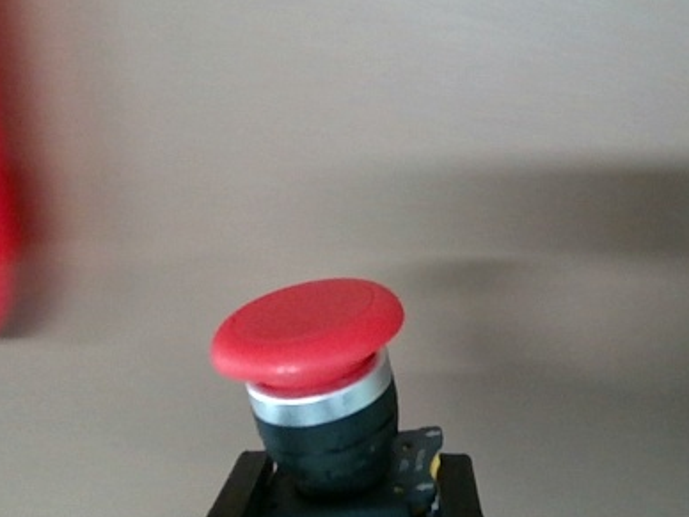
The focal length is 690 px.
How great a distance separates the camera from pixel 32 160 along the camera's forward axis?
267 mm

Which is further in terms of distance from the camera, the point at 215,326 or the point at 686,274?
the point at 215,326

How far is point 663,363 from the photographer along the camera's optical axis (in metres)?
0.21

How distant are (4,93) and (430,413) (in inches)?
7.72

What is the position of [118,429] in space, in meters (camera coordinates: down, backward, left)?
(0.070, -0.293, 0.092)

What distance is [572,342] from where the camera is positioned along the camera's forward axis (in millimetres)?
221

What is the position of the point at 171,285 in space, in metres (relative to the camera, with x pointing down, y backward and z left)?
(0.010, -0.264, 0.064)

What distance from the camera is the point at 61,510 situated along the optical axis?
1.039ft

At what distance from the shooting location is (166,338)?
10.69 inches

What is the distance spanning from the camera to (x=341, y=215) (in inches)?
9.25

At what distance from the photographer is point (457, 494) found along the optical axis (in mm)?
139

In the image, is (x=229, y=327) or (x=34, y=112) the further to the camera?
(x=34, y=112)

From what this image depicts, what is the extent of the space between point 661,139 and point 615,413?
0.09 m

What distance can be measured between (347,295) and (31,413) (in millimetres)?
215

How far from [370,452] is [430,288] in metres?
0.10

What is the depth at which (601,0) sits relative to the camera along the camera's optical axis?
0.623ft

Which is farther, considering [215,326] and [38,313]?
[38,313]

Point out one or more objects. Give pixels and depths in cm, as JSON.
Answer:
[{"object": "dark-bodied push-button switch", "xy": [308, 386], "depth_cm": 13.2}]
